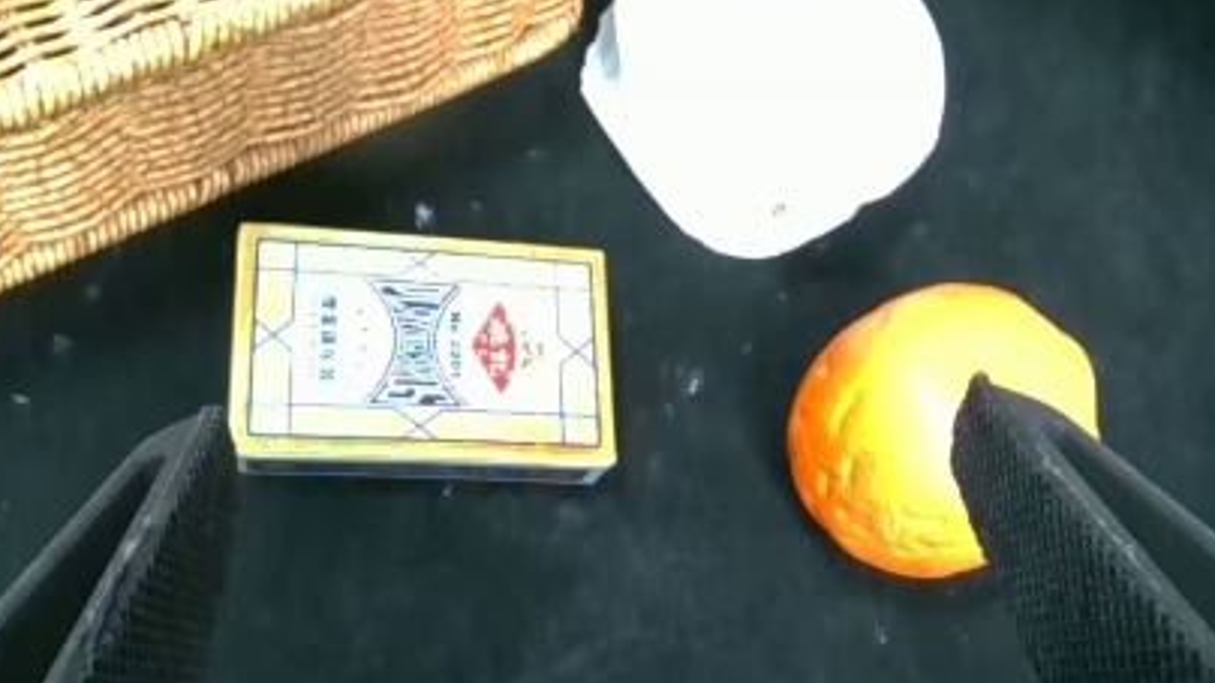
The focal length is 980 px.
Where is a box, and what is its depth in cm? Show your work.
Pixel: (419, 371)
Opposite edges: (234, 348), (610, 361)
Apparent size = √((610 - 234)² + (361 - 348)²) = 376 px
Physical size ≈ 9.5 cm
Distance = focal length × physical size / apparent size = 980 × 9.5 / 376 = 24.8 cm
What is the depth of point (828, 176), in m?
0.267
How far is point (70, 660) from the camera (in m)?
0.080
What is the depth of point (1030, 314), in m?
0.226
